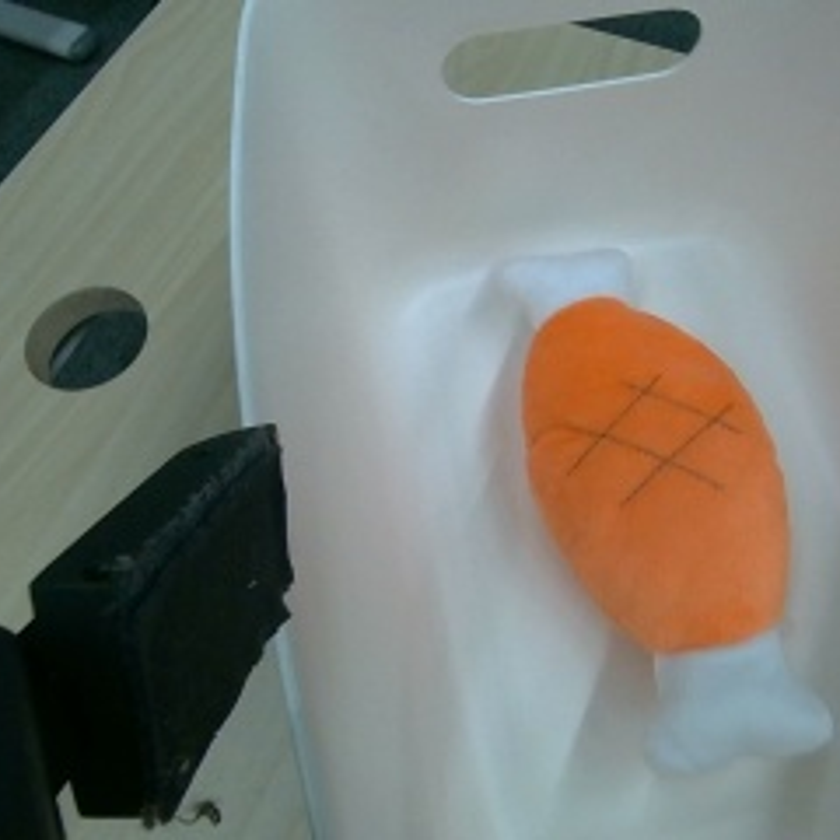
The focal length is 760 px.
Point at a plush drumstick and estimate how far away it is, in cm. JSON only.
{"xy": [656, 470], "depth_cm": 23.5}
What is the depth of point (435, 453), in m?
0.281
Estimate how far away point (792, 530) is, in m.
0.269
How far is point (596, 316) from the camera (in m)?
0.260
